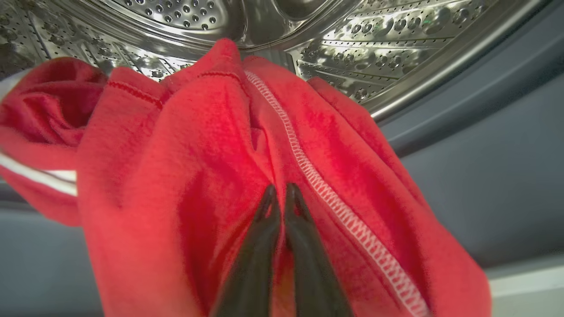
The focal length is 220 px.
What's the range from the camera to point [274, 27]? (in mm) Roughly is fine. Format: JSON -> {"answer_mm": 304}
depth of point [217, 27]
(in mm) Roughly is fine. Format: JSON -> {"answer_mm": 296}
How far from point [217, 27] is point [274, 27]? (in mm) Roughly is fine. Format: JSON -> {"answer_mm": 80}
